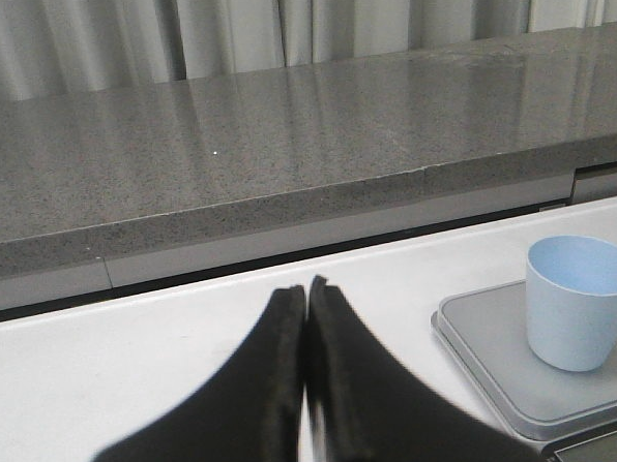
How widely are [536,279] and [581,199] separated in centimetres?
37.9

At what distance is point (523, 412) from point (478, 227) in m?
0.316

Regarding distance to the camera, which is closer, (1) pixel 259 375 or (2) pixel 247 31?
(1) pixel 259 375

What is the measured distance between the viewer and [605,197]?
27.39 inches

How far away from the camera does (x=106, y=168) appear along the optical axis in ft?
2.182

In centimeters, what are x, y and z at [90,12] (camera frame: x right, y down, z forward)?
(-41.5, -41.6, 95.0)

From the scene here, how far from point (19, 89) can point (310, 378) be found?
1.095m

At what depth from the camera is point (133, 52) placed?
103.4 centimetres

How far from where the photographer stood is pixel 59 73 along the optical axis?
1.027 metres

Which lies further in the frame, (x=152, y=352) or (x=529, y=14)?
(x=529, y=14)

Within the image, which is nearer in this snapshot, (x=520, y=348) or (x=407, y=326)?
(x=520, y=348)

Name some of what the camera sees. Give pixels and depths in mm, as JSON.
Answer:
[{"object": "cup", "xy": [579, 303], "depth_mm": 356}]

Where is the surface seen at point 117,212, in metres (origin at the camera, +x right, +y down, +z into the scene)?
(-0.207, -0.020, 0.551)

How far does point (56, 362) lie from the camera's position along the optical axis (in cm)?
49.8

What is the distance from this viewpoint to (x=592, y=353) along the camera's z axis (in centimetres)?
38.1

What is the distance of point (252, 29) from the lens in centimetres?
104.7

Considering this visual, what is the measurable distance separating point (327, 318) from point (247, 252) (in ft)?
1.650

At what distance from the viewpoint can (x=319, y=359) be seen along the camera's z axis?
0.096 meters
